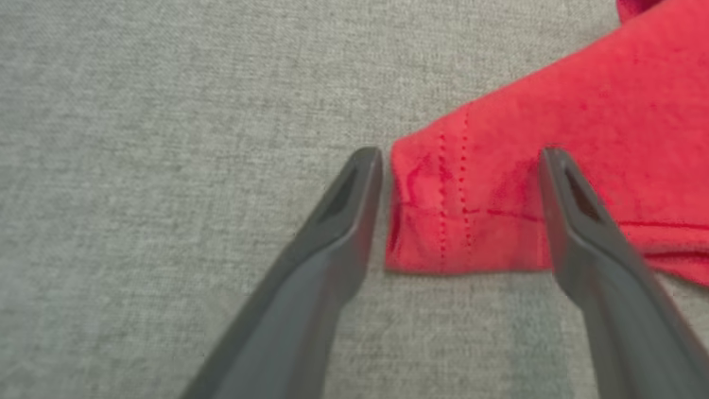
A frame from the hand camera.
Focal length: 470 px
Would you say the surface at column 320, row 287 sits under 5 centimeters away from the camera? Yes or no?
No.
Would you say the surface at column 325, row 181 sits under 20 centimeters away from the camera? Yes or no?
Yes.
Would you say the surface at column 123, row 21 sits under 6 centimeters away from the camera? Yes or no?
No.
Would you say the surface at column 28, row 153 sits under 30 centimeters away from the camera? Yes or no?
Yes.
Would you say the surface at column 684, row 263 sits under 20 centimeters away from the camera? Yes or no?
Yes.
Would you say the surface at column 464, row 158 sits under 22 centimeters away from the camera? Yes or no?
Yes.
